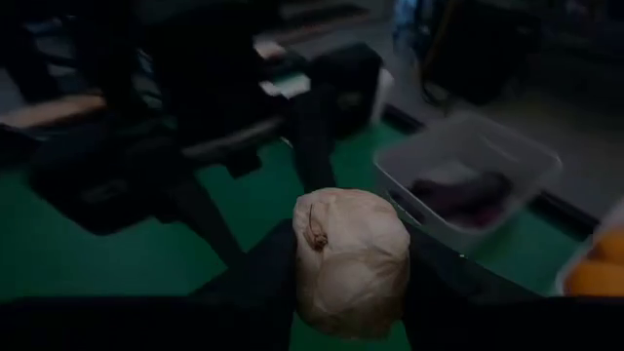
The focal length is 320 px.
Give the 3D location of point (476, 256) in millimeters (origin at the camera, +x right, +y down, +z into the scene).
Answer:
(186, 92, 363)

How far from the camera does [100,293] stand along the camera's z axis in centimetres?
32.3

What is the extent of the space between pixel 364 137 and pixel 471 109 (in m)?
1.959

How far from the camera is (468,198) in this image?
0.384 metres

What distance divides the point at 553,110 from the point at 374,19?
2126 millimetres

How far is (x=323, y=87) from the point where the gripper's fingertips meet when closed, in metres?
0.095

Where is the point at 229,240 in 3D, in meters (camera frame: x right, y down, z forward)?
(-0.038, 0.028, 0.144)

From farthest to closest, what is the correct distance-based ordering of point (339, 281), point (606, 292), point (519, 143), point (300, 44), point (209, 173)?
point (300, 44), point (209, 173), point (519, 143), point (606, 292), point (339, 281)

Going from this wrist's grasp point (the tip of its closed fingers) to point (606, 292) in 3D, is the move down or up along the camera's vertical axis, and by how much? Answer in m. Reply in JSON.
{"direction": "down", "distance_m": 0.083}

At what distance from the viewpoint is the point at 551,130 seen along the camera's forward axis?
6.574 ft

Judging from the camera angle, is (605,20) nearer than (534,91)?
Yes

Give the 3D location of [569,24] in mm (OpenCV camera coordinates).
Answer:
(1663, -994, 2044)

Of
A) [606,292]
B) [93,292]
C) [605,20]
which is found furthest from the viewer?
[605,20]

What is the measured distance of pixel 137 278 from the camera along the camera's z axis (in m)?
0.337

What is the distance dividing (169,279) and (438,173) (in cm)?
37.7

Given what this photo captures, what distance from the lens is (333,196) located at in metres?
0.095

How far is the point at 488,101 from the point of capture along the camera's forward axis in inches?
88.59

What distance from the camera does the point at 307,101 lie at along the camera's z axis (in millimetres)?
171

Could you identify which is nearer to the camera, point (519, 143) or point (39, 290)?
point (39, 290)

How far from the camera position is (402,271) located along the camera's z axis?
0.276 feet

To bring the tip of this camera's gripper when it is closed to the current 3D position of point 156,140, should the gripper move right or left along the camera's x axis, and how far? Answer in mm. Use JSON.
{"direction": "left", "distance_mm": 85}

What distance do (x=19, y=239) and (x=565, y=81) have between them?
3043 mm

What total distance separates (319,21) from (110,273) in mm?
3608

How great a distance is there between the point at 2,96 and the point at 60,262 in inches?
23.39

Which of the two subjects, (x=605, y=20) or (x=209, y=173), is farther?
(x=605, y=20)

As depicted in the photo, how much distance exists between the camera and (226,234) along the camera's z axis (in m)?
0.145

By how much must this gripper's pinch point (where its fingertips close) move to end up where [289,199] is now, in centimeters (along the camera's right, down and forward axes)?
(-4.4, 1.1, 31.5)
